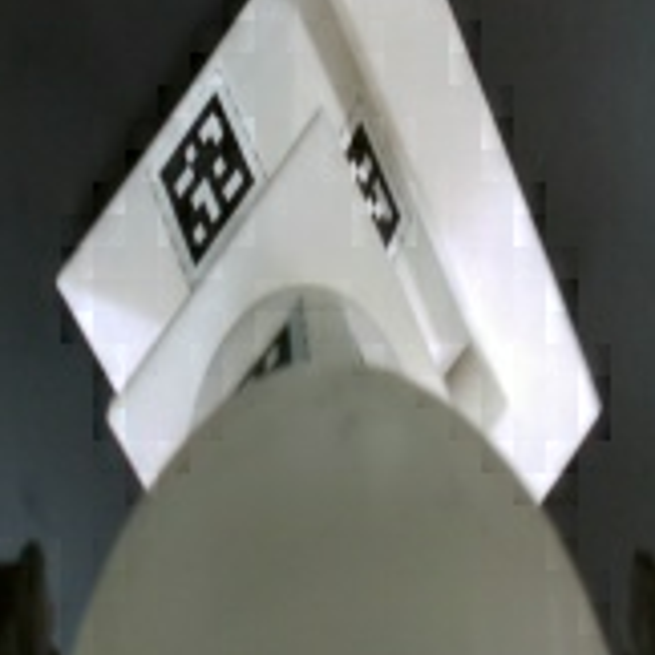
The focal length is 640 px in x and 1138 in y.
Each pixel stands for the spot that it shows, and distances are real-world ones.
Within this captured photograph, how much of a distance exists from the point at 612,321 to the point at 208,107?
13.5 centimetres

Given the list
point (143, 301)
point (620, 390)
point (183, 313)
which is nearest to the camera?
point (183, 313)

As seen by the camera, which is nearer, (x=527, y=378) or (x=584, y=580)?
(x=527, y=378)

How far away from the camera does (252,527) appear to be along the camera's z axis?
0.064 metres

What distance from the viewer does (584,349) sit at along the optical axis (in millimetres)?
212

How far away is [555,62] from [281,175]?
0.357 feet

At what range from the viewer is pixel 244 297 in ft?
0.414

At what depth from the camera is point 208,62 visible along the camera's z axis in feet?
0.557

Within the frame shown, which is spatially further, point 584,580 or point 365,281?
point 584,580

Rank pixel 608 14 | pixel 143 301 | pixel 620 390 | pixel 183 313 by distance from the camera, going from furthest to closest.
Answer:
pixel 620 390 > pixel 608 14 > pixel 143 301 > pixel 183 313

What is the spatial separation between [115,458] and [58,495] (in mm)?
18

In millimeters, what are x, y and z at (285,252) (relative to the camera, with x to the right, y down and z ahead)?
(-8, -8, 126)

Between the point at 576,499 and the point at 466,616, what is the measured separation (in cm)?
17.5

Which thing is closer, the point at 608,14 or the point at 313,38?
the point at 313,38

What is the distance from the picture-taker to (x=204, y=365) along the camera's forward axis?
0.416 feet

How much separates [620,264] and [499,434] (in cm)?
6.2

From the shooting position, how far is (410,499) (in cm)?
6.5

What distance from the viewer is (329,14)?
16.9cm

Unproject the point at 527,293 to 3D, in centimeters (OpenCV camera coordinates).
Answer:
(5.3, -0.5, 17.3)

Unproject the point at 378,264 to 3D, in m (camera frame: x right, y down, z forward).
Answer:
(0.010, -0.007, 0.129)

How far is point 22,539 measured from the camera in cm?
19.0

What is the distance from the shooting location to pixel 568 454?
184mm
